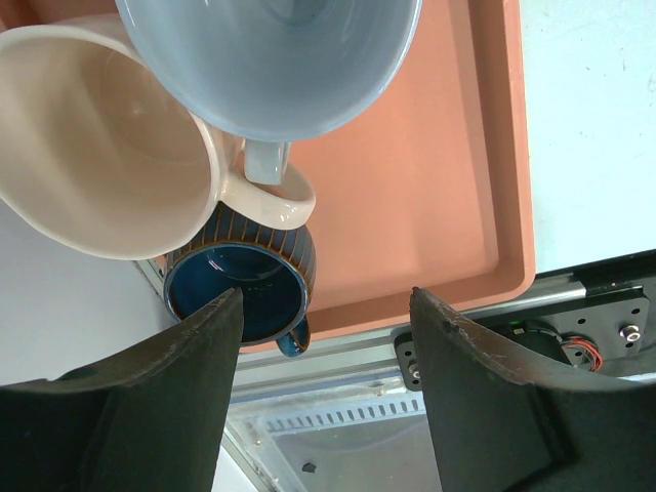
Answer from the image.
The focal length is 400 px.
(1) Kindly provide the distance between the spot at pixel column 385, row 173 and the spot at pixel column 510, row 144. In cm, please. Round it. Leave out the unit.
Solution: 7
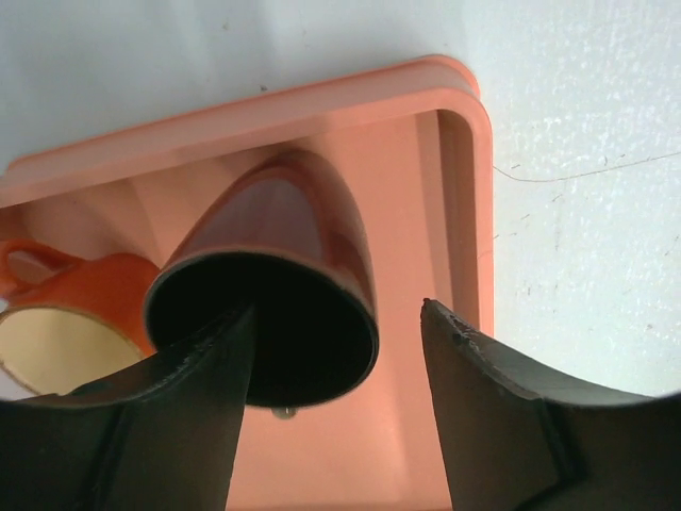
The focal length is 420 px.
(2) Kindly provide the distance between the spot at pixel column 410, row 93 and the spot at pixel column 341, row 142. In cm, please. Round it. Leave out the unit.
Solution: 4
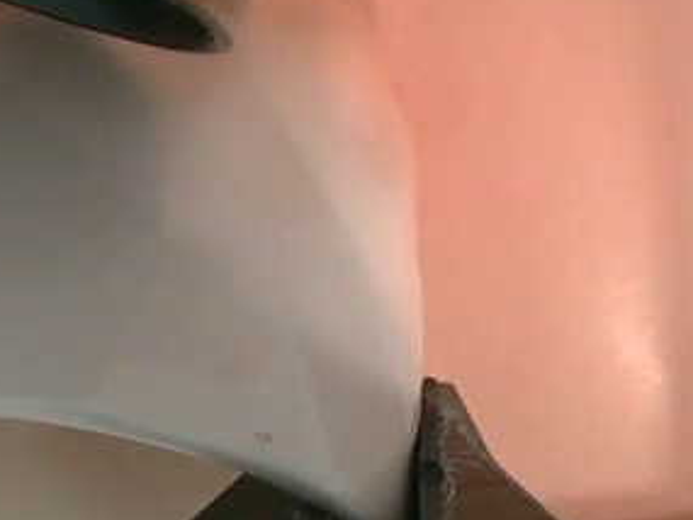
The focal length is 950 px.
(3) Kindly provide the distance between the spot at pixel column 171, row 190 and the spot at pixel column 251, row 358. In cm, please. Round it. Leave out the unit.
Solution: 2
